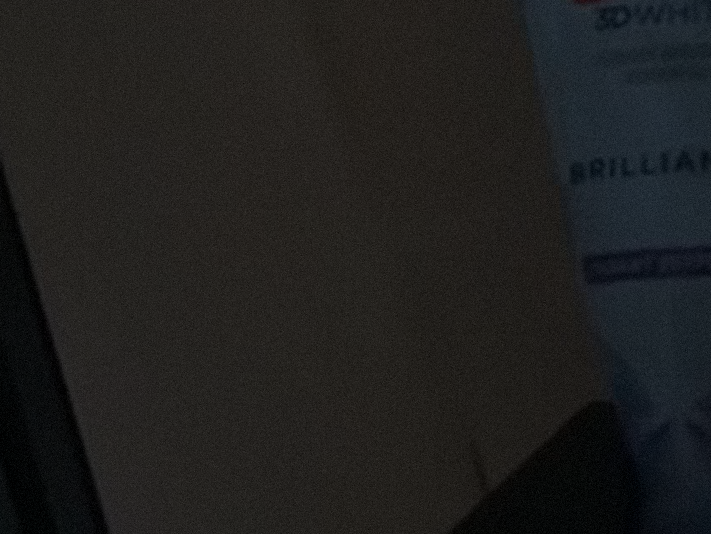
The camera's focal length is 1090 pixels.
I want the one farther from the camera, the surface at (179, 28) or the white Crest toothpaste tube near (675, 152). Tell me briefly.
That's the surface at (179, 28).
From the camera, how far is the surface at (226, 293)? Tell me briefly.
12.8 cm.
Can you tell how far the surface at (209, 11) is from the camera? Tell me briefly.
It's 12.6 cm away.
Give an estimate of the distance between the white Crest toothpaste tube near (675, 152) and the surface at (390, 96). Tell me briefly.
About 3.6 cm.
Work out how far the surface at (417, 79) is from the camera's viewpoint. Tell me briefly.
About 11.3 cm from the camera.
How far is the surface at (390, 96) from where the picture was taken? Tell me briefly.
I'd estimate 11.5 cm.
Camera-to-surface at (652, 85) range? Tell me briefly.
I'd estimate 8.8 cm.
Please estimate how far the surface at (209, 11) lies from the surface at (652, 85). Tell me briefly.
Straight line: 5.6 cm.
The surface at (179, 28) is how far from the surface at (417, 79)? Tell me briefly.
Roughly 3.0 cm.
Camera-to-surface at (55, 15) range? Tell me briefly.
Roughly 13.7 cm from the viewpoint.
